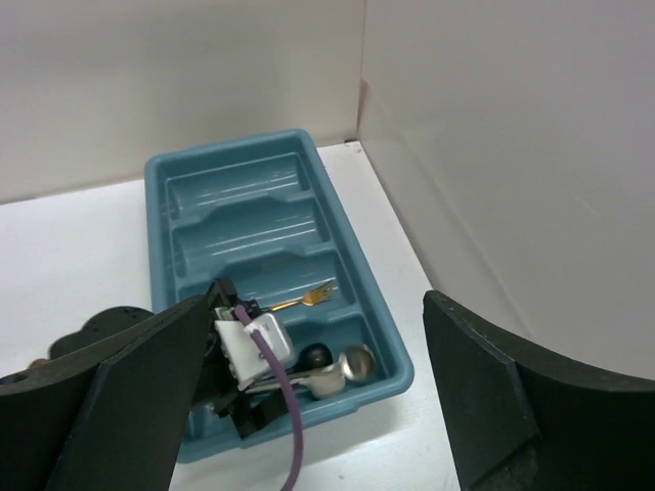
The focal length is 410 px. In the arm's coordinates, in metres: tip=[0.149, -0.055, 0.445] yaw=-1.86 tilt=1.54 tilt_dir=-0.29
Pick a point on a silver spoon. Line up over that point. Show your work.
Silver spoon: pixel (355, 365)
Where the gripper would land: (329, 485)
Gap right in the picture ≈ 0.037 m
Gap up in the picture ≈ 0.138 m
Picture right, in the arm's axes = (cos(yaw), sin(yaw)) = (cos(-1.86), sin(-1.86)) = (-0.285, -0.958)
Picture up, in the arm's axes = (-sin(yaw), cos(yaw)) = (0.958, -0.285)
Move = gap right × picture right + gap up × picture up = 0.037 × (-0.285, -0.958) + 0.138 × (0.958, -0.285) = (0.122, -0.075) m
Target = tip + move = (0.149, -0.055) + (0.122, -0.075) = (0.271, -0.130) m
Distance to move = √(0.122² + (-0.075)²) = 0.143 m
Lined up before moving (within 0.02 m)? 0.143 ≥ 0.02, so no
